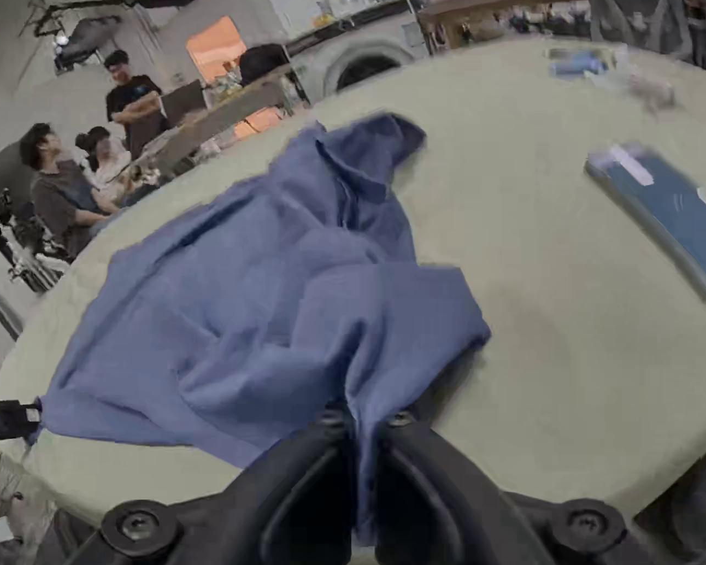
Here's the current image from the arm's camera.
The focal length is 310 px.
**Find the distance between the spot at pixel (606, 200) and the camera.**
It's about 15.9 cm away.

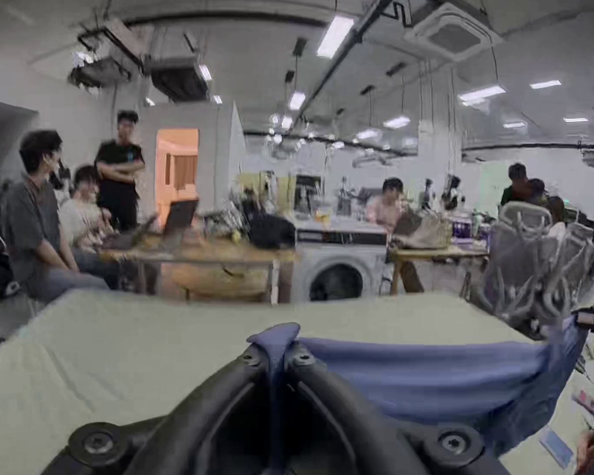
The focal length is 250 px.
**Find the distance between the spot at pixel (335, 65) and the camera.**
It's about 418.0 cm away.

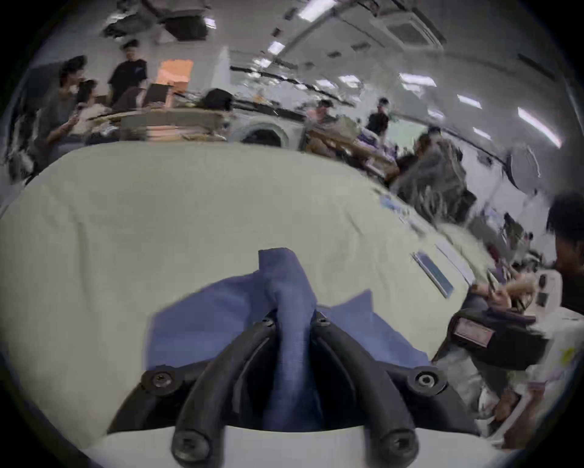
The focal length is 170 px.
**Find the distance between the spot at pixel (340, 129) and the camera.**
It's about 136.7 cm away.

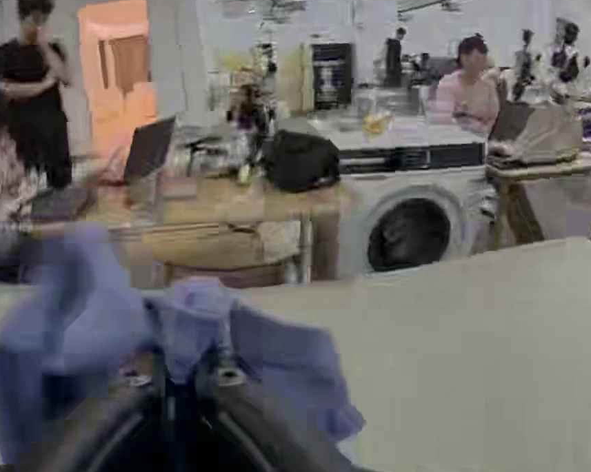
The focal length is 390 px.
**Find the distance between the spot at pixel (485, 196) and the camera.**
It's about 147.1 cm away.

